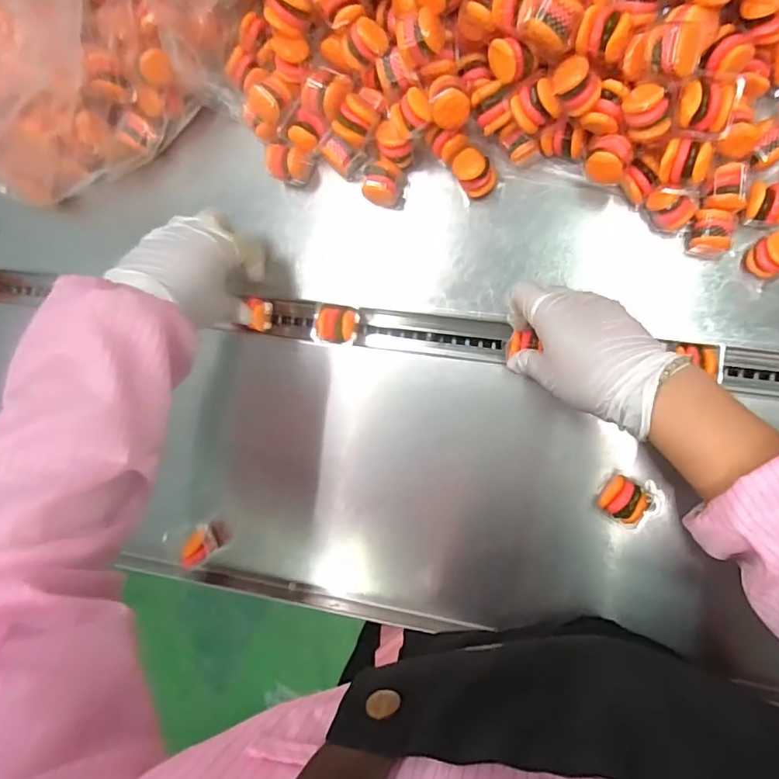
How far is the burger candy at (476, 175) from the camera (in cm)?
42.7
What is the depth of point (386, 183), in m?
0.434
